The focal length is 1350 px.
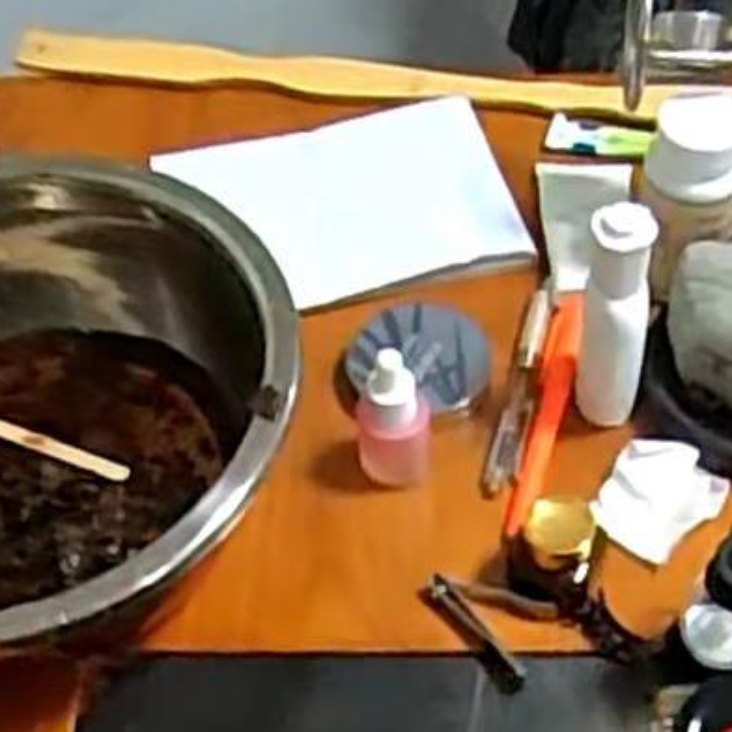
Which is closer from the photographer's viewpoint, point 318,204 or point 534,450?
point 534,450

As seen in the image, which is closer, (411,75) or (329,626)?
(329,626)

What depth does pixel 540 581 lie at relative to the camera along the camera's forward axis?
1.961 ft

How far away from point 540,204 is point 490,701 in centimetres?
31.3

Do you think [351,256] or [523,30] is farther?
[523,30]

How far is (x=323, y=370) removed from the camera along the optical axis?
2.254ft

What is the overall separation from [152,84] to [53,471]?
301 millimetres

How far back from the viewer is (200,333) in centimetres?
69.8

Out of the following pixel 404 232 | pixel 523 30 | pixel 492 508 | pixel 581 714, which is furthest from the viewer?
pixel 523 30

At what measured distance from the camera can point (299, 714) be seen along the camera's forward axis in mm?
583

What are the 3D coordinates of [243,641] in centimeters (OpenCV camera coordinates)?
(-5.4, 12.1, 60.3)

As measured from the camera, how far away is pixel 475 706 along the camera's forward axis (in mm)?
578

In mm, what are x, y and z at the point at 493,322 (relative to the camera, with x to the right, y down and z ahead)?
(70, -24, 738)

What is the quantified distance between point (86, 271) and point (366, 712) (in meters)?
0.26

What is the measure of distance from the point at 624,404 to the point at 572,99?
0.24 meters

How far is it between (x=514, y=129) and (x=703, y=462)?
0.26m

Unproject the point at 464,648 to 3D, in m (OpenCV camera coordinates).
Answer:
(0.043, 0.124, 0.592)

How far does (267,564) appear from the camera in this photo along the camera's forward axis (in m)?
0.62

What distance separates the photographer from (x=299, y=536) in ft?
2.08

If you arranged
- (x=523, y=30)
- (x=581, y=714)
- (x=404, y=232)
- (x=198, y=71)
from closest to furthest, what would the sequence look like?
1. (x=581, y=714)
2. (x=404, y=232)
3. (x=198, y=71)
4. (x=523, y=30)

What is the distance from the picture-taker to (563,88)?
80.4 centimetres

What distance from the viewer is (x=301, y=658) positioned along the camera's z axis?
1.959ft

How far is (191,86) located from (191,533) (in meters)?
0.39
